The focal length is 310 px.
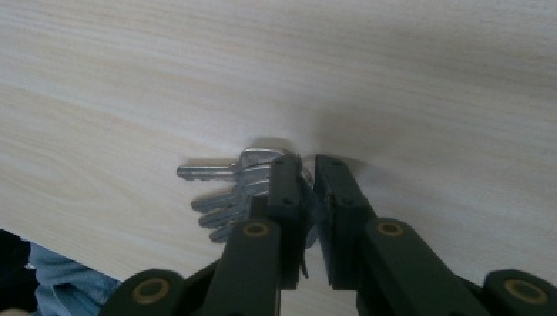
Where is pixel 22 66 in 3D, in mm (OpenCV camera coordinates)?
(-123, -44, 146)

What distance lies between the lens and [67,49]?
0.136m

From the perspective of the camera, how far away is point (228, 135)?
130 mm

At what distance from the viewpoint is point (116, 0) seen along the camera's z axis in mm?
121

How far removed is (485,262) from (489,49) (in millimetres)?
80

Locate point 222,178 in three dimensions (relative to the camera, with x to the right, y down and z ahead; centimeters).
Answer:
(-2.4, 0.9, 13.1)

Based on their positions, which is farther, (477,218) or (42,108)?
(42,108)

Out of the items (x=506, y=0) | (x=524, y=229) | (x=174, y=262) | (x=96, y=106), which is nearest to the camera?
(x=506, y=0)

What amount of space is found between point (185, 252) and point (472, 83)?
0.152m

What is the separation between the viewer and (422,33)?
3.77 inches

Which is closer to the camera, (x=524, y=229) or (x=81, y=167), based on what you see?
(x=524, y=229)

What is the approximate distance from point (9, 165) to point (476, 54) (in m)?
0.237

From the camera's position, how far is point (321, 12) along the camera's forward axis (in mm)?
102

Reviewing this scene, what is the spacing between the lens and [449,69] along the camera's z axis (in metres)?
0.097

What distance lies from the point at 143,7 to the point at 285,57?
0.197 ft

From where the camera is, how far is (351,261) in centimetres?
7.9

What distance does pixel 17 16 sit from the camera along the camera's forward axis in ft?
0.448

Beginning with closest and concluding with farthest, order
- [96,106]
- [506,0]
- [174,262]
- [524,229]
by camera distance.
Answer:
[506,0]
[524,229]
[96,106]
[174,262]

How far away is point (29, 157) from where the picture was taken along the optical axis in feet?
0.561

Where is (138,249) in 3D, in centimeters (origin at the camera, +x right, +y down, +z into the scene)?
(-8.1, 5.3, 17.8)

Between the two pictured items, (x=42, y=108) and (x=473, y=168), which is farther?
(x=42, y=108)

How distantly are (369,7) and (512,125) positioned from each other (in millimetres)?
59

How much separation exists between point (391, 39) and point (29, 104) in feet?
0.565
